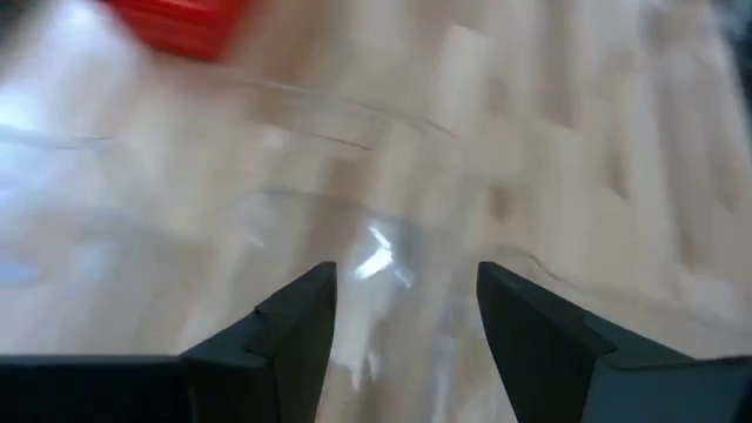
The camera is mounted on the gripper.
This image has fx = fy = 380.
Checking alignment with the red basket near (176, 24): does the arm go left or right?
Left
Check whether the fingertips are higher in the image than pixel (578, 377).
Yes
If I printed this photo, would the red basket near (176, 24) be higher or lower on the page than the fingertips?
Higher
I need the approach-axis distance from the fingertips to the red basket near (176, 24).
About 10.0 inches
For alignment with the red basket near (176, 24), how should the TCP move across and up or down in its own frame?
7.1 inches left / 3.9 inches up
